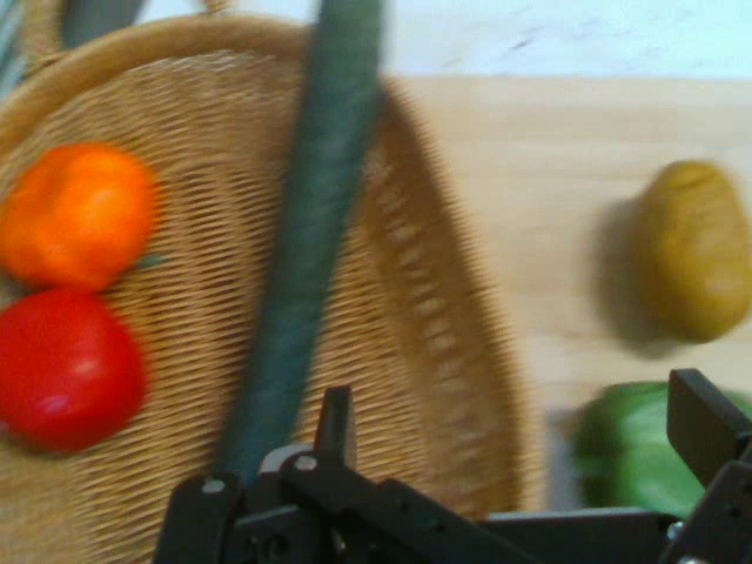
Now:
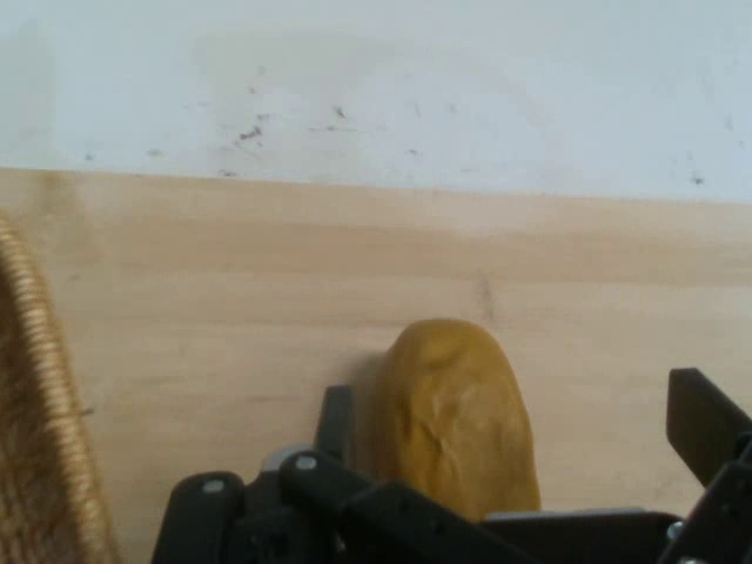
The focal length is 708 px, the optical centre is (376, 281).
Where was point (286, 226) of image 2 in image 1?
[554, 110]
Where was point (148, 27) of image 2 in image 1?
out of view
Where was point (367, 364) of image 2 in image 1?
[622, 209]
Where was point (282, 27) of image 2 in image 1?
out of view
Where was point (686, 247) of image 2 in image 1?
out of view
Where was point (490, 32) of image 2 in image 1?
out of view
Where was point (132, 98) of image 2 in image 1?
[435, 21]
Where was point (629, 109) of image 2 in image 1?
out of view
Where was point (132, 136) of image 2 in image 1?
[437, 50]
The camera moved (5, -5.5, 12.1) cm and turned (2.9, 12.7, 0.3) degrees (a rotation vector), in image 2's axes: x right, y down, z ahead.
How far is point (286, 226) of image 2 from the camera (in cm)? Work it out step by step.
In image 1: (554, 110)
Lens distortion: small
Without the rotation = (554, 110) rotated by (-2.9, -12.7, -0.3) degrees = (392, 152)
Disparity in x = 392 - 286 = 106 px
Pixels from centre = 392 - 376 = 16 px
Depth = (focal length × move right - pixels from centre × move ahead) / disparity = (708 × 5 - 16 × 12.1) / 106 = (3540 - 193.6) / 106 = 3346.4 / 106 = 31.6 cm
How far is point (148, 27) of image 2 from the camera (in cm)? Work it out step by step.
In image 1: out of view, so can't triangulate
Depth by eye ≈ 35.5 cm
